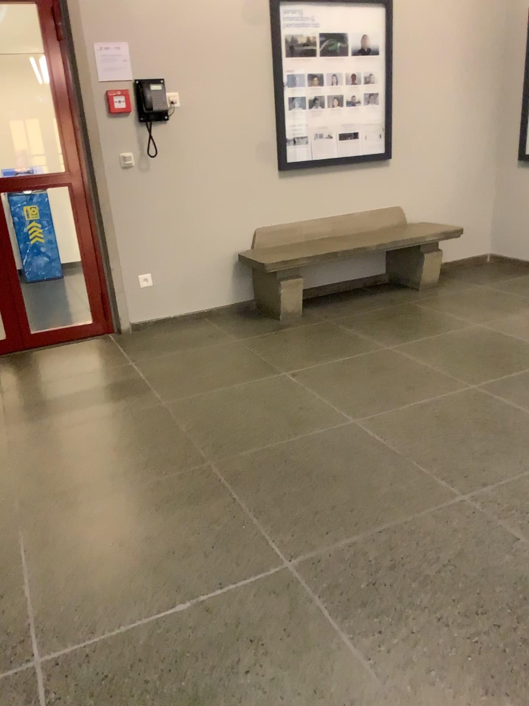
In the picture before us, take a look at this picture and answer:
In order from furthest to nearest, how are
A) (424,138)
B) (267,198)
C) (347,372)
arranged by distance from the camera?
(424,138)
(267,198)
(347,372)

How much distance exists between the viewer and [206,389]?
3064 millimetres

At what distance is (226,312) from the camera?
14.4 feet

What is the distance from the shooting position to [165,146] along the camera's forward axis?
12.8 ft

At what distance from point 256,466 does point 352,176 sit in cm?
296

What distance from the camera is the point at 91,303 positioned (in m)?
3.99

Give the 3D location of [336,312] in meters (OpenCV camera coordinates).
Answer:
(0.53, -0.24, 4.23)

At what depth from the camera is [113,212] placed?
153 inches

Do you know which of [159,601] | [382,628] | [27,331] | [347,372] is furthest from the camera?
[27,331]

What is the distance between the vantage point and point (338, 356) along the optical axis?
338 cm

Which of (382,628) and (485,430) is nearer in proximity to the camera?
(382,628)

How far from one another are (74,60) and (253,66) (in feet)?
3.91

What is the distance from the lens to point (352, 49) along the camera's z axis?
4.25 m

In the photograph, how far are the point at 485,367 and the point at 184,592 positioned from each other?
6.65 ft

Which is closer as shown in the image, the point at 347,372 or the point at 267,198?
the point at 347,372

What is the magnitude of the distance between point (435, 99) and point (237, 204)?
1901 mm

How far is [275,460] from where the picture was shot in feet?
7.68

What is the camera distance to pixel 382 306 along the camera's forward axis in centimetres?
427

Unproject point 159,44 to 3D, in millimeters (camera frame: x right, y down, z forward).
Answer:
(-655, -1905, 3701)

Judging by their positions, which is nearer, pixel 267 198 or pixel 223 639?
pixel 223 639

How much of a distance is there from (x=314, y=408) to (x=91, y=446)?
103 cm

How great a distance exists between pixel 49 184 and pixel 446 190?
315cm

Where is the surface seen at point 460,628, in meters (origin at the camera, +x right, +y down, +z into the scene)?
(0.50, 0.72, 1.49)
